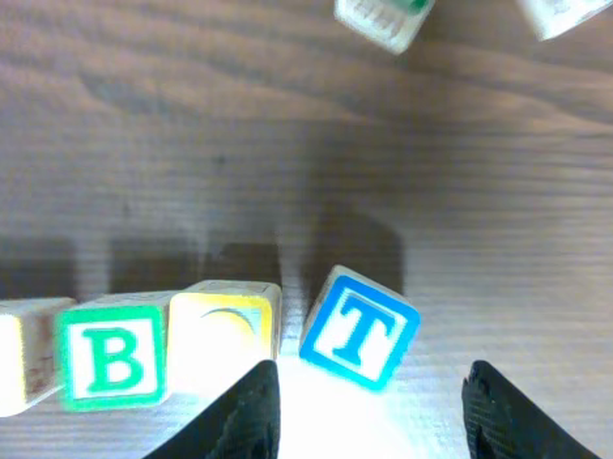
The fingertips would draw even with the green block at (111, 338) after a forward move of 29 mm.
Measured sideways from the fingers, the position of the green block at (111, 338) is 76 mm left.
